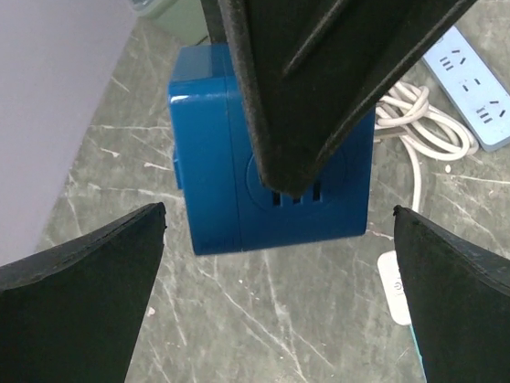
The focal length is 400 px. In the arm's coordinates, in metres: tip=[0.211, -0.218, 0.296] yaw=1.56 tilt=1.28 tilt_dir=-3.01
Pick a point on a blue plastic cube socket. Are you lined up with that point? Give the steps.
Blue plastic cube socket: at (245, 218)
Going straight down, the gripper lands at: (278, 212)
Gap right in the image ≈ 0.003 m
Gap up in the image ≈ -0.009 m
Image right, in the arm's axes = (cos(yaw), sin(yaw)) = (cos(1.56), sin(1.56)) = (0.011, 1.000)
Image up, in the arm's axes = (-sin(yaw), cos(yaw)) = (-1.000, 0.011)
Move = gap right * image right + gap up * image up = 0.003 * (0.011, 1.000) + (-0.009) * (-1.000, 0.011) = (0.009, 0.003) m
New position = tip + move = (0.211, -0.218) + (0.009, 0.003) = (0.220, -0.215) m
Distance to move = sqrt(0.009^2 + 0.003^2) = 0.009 m
Lined up (within 0.02 m)? 0.009 < 0.02, so yes
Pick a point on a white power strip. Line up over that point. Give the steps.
White power strip: at (490, 111)
Going straight down, the gripper lands at: (278, 212)
Gap right in the image ≈ 0.098 m
Gap up in the image ≈ 0.150 m
Image right, in the arm's axes = (cos(yaw), sin(yaw)) = (cos(1.56), sin(1.56)) = (0.011, 1.000)
Image up, in the arm's axes = (-sin(yaw), cos(yaw)) = (-1.000, 0.011)
Move = gap right * image right + gap up * image up = 0.098 * (0.011, 1.000) + 0.150 * (-1.000, 0.011) = (-0.149, 0.100) m
New position = tip + move = (0.211, -0.218) + (-0.149, 0.100) = (0.062, -0.118) m
Distance to move = sqrt((-0.149)^2 + 0.100^2) = 0.179 m
Lined up already (within 0.02 m)? 0.179 >= 0.02, so no
